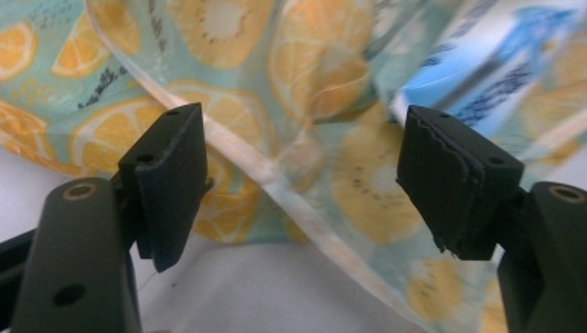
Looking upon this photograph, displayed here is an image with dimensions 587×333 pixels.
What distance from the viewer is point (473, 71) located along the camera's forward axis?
0.122 m

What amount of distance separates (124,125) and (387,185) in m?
0.084

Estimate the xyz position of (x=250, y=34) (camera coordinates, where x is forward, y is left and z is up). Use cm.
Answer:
(11.7, 1.5, 4.7)

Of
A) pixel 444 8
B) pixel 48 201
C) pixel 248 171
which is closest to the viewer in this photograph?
pixel 48 201

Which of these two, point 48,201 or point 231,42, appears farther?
point 231,42

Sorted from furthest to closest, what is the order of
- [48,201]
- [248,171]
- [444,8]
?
[444,8] → [248,171] → [48,201]

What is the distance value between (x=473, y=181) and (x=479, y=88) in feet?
0.218

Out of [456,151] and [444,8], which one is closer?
[456,151]

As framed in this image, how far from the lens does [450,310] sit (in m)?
0.117

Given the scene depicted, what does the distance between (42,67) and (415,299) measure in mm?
150

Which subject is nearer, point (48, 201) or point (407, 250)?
point (48, 201)

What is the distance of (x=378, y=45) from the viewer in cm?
12.7

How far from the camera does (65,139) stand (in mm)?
96

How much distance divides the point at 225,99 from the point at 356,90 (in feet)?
0.145

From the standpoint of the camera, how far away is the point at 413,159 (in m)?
0.094

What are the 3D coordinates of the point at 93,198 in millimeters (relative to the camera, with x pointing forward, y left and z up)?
(67, 41, -7)

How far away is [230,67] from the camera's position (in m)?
0.114

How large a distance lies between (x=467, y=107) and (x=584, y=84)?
0.074 m

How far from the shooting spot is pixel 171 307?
10.9 cm

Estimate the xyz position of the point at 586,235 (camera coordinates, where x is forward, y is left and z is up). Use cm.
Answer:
(6.0, -5.1, -1.2)

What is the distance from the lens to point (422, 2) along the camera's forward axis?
145mm

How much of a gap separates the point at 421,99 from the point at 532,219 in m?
0.050

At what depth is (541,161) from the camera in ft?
0.438
